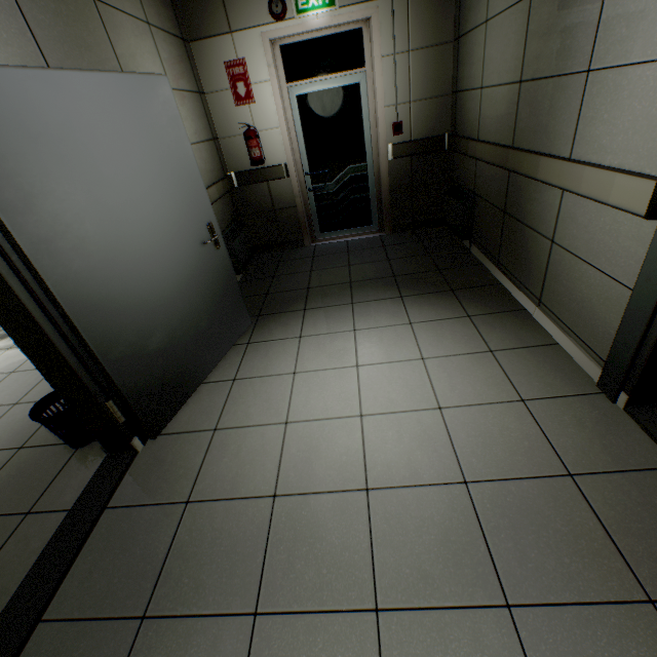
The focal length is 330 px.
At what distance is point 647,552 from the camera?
4.33 feet

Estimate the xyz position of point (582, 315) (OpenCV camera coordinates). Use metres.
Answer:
(1.65, -0.08, 2.13)

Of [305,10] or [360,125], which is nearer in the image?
[305,10]

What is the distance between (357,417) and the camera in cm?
213

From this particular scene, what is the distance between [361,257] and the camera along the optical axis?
4387 millimetres

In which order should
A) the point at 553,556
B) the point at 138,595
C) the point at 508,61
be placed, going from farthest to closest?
1. the point at 508,61
2. the point at 138,595
3. the point at 553,556

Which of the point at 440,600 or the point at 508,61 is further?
the point at 508,61

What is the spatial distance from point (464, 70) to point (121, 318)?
416 cm

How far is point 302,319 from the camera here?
10.8 ft

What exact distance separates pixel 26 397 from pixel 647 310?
451 centimetres

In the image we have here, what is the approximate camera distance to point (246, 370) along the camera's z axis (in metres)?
2.74

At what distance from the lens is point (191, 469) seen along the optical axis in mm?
2006

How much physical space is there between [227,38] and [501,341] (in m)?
4.44

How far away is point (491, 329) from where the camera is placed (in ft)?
8.76

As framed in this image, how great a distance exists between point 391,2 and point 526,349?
3.97 m

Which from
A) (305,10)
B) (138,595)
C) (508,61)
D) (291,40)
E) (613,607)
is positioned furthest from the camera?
(291,40)

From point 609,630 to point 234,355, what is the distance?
8.83 ft

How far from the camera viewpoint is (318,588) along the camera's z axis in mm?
1397

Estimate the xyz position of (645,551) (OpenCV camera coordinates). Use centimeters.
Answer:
(127, 90, 132)

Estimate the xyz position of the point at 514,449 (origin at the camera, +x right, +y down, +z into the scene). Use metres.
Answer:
(1.01, 0.65, 1.78)

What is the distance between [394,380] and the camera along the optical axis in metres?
2.36

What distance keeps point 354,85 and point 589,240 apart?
3.54 metres

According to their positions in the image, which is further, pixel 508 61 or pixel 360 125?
pixel 360 125
